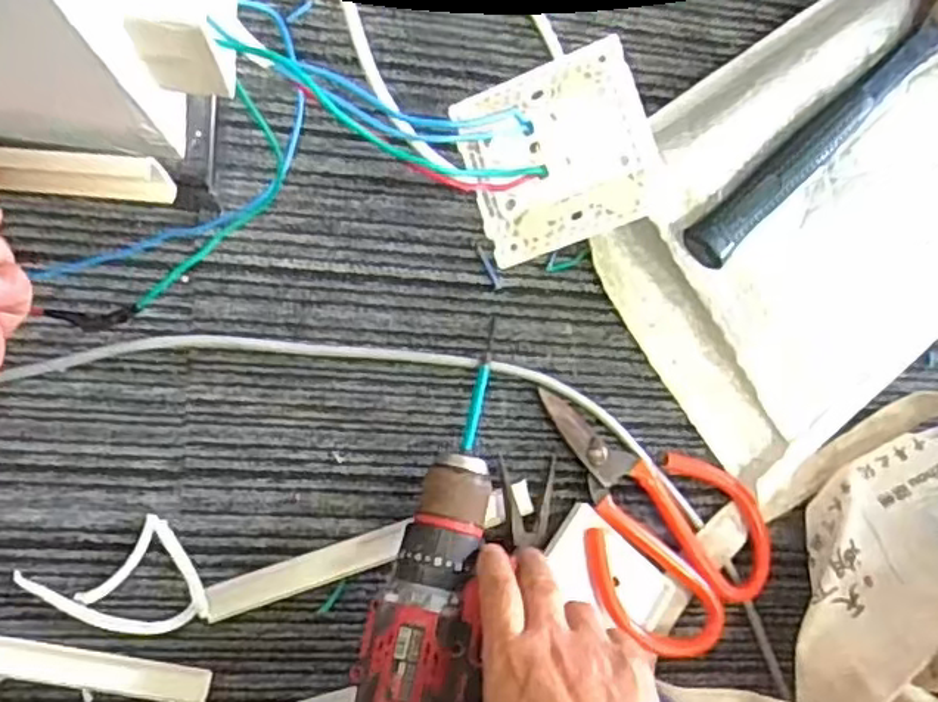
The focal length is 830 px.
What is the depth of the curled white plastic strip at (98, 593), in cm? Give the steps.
Edges: (15, 585), (166, 520)
Physical size ≈ 9.4 cm
Size in pixels = √((166 - 15)² + (585 - 520)²) = 164 px
Distance = focal length × physical size / size in pixels = 830 × 9.4 / 164 = 47.6 cm
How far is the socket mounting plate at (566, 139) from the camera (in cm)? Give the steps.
Edges: (476, 202), (654, 136)
Physical size ≈ 8.6 cm
Size in pixels = √((654 - 476)² + (202 - 136)²) = 190 px
Distance = focal length × physical size / size in pixels = 830 × 8.6 / 190 = 37.6 cm
